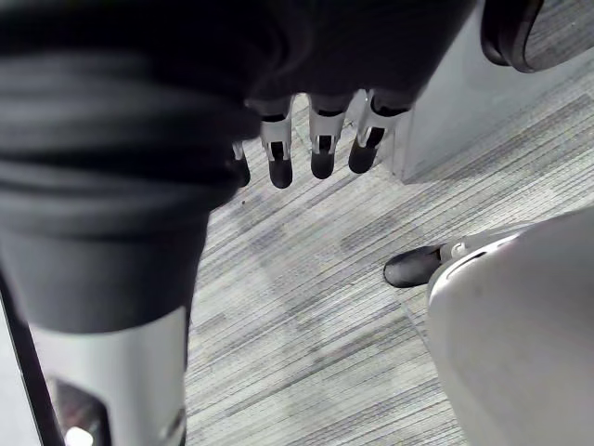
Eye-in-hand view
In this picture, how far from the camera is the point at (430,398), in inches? roughly 21.7 inches
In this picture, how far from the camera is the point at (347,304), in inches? roughly 24.6 inches
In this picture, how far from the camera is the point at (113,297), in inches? roughly 2.2 inches
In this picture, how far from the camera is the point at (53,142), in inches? roughly 1.7 inches
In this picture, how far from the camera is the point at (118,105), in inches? roughly 1.7 inches
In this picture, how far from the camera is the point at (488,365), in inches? roughly 4.9 inches
